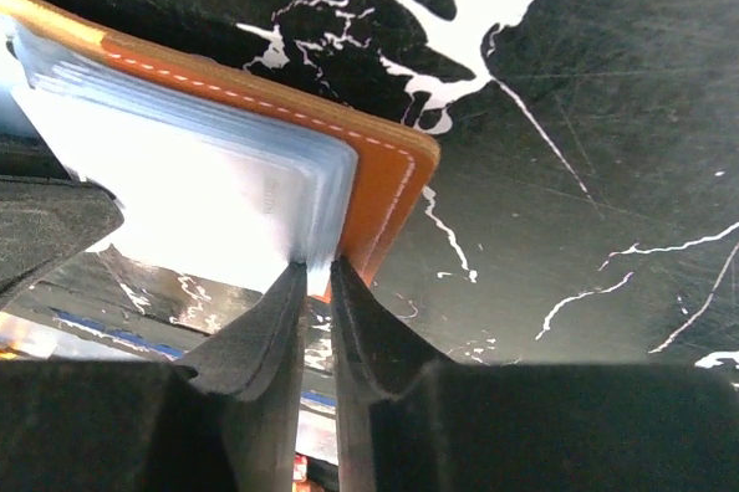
The gap from the gripper tips to the card holder at (378, 182) is around 2.1 inches.
